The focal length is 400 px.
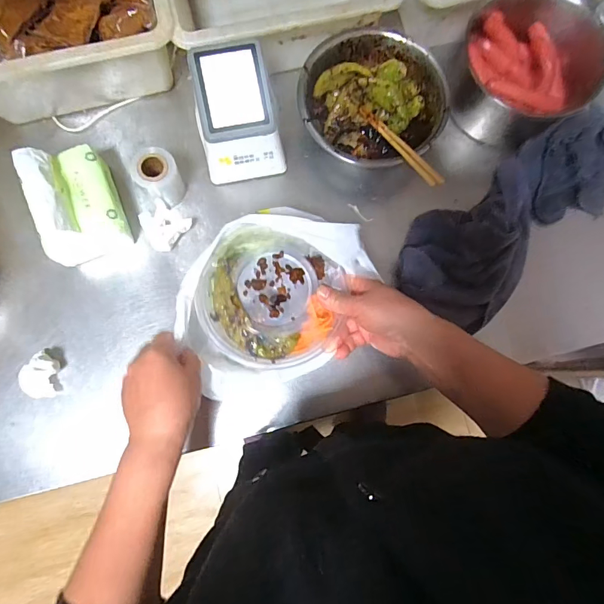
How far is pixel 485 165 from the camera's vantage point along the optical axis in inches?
21.86

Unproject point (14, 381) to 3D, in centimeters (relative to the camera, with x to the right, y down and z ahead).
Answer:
(-34.7, 9.6, 48.2)

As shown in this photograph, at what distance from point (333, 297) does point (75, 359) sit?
1.077ft

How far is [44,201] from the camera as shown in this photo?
1.384ft

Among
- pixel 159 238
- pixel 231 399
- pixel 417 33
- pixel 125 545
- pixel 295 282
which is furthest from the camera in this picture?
pixel 231 399

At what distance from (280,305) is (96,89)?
36.5 cm

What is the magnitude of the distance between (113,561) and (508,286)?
1.630ft

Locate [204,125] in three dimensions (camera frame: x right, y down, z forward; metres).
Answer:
(-0.111, -0.200, 0.455)

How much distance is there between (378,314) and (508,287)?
0.209 meters

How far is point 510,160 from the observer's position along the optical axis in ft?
1.743

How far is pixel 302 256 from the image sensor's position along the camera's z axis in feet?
1.459

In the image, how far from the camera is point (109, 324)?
0.503 meters

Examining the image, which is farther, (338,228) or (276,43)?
(276,43)

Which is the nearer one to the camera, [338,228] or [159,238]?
[338,228]

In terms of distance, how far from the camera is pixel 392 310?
402 millimetres

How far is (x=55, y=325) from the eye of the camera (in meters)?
0.496

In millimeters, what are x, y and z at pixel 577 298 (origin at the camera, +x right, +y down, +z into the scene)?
(546, -7, 794)

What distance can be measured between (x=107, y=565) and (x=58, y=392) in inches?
10.10

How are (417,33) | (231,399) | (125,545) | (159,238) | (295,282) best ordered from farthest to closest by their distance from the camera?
(231,399)
(417,33)
(159,238)
(295,282)
(125,545)

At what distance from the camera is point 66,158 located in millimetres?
466

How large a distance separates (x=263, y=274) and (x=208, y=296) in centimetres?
6.4

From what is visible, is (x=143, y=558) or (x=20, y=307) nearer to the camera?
(x=143, y=558)

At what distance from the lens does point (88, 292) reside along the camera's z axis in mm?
506
